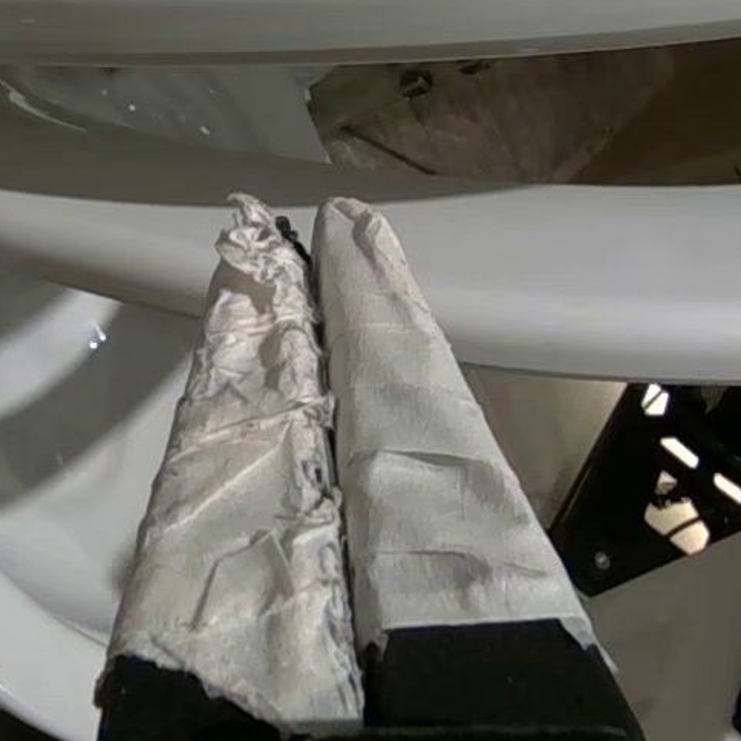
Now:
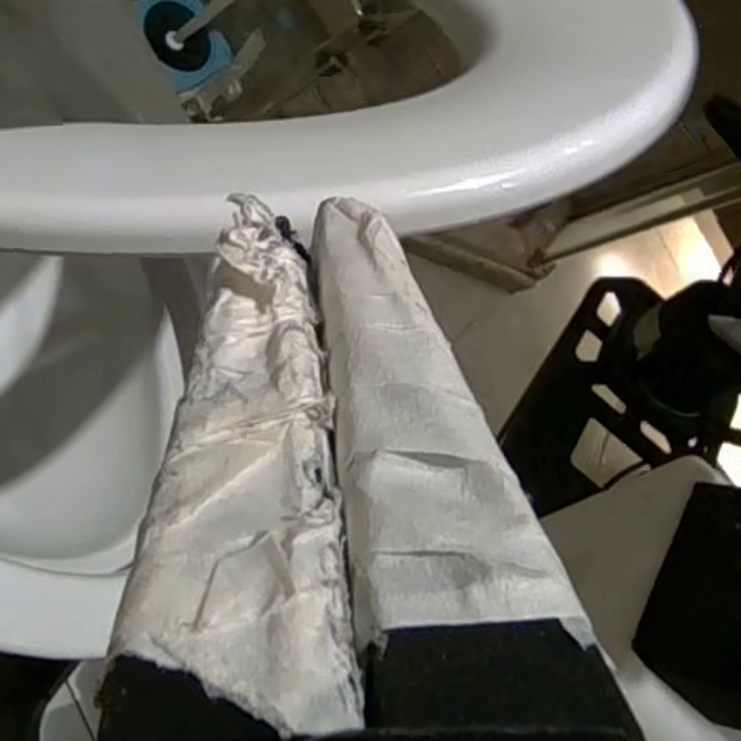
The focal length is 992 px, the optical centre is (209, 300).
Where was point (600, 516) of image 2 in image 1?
[686, 582]
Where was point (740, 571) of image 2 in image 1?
out of view
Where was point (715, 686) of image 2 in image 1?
out of view
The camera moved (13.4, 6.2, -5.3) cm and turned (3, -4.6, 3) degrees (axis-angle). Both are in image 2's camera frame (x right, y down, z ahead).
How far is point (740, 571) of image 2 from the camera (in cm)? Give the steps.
Match in image 1: out of view, so can't triangulate
Depth ~ 68.9 cm
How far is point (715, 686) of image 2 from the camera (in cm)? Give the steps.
Match in image 1: out of view, so can't triangulate
Depth ~ 64.5 cm
